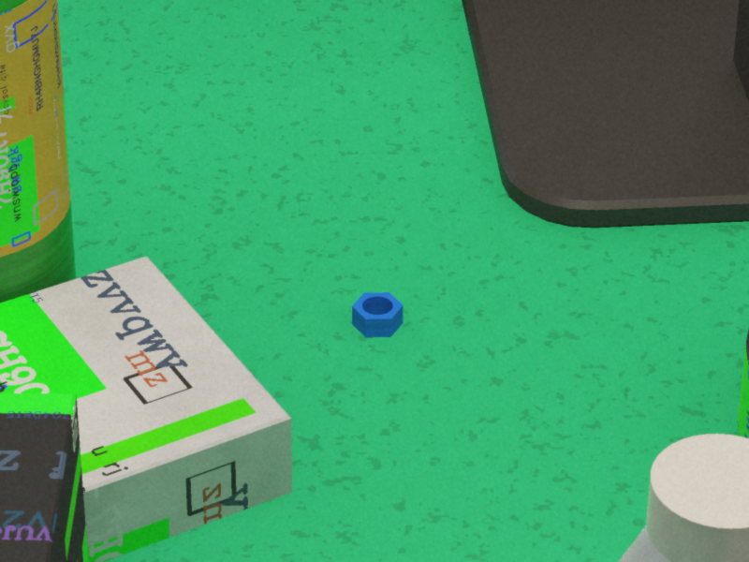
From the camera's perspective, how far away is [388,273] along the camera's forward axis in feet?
2.685

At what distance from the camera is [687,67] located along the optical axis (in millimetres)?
895

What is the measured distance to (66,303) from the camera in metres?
0.760

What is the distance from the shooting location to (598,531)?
72.5 cm

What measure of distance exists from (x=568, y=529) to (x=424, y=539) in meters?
0.038

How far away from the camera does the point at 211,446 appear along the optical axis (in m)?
0.711

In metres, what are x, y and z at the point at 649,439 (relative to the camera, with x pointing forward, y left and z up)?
(0.756, -0.075, -0.044)

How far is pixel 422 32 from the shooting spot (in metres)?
0.931

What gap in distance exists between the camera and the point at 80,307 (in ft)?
2.487

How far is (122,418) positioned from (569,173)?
0.190 meters

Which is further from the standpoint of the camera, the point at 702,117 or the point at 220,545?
the point at 702,117

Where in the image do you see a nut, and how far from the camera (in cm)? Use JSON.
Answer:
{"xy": [377, 315], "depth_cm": 79.0}

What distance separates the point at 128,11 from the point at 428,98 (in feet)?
0.378

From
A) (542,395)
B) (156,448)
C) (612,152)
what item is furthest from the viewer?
(612,152)

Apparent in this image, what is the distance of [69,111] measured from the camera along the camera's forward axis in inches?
35.00

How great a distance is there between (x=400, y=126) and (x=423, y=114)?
11 mm

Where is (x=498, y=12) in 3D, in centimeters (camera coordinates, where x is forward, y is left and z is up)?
(92.3, -4.2, 9.0)

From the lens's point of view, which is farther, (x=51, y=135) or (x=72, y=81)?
(x=72, y=81)
